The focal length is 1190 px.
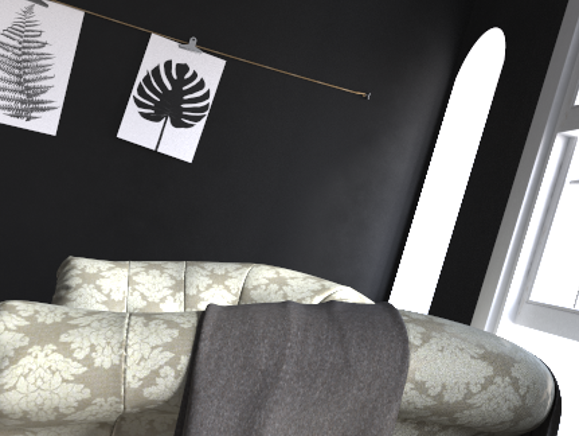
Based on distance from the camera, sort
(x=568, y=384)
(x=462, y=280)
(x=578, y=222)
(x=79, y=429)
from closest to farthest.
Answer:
(x=79, y=429) → (x=578, y=222) → (x=568, y=384) → (x=462, y=280)

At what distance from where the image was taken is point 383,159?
6.60 m

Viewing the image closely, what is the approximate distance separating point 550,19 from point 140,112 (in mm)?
2263

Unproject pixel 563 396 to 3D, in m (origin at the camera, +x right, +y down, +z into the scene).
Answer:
(1.06, 0.69, 4.50)

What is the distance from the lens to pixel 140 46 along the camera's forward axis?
21.0 feet

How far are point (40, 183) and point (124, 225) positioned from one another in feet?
1.52

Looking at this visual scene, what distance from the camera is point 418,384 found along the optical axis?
2.24 metres

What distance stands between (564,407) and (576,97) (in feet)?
3.89

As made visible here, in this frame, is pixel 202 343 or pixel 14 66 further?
pixel 14 66

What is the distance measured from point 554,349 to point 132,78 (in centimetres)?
291

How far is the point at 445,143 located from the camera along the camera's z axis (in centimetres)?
656

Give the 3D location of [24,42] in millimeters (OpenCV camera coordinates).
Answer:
(-1330, -878, 6334)

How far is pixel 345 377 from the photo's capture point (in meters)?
2.19

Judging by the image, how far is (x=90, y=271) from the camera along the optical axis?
15.2 feet

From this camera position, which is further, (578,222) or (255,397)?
(578,222)

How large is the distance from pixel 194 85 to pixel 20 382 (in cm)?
444

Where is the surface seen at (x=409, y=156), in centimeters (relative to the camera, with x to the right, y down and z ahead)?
(66, -34, 663)

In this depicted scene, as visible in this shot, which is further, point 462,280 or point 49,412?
point 462,280

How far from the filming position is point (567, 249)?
4.12 metres

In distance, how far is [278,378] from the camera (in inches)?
84.6

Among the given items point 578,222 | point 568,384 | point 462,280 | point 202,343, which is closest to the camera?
point 202,343

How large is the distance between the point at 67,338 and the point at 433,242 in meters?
4.57

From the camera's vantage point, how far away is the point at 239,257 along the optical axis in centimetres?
650
